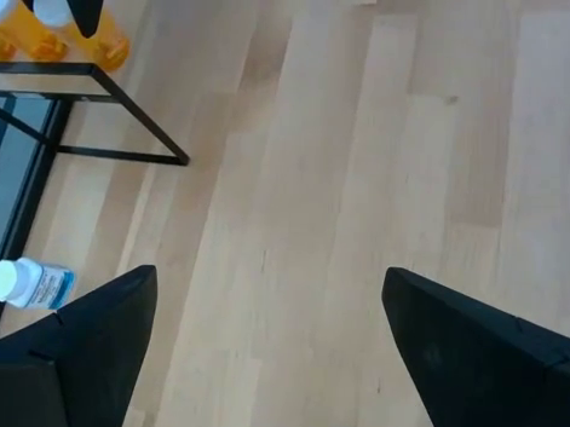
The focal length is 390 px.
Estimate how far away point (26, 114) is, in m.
0.529
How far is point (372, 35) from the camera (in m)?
0.435
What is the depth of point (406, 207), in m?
0.376
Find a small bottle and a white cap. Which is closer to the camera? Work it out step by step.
Small bottle: pixel (30, 284), depth ≈ 41.2 cm
White cap: pixel (52, 18), depth ≈ 28.3 cm
Comparison: 28.3 < 41.2
Answer: white cap
